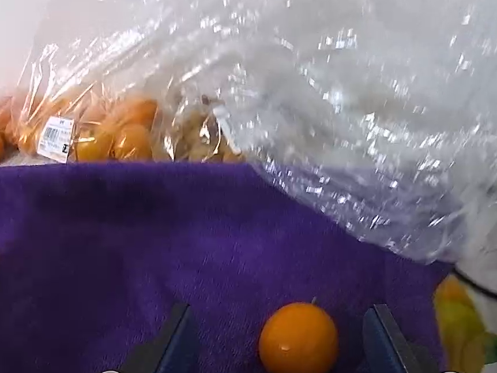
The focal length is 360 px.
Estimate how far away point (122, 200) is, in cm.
20.4
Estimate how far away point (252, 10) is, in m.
0.21
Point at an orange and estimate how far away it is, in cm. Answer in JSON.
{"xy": [297, 346], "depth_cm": 12.4}
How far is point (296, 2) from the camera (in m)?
0.19
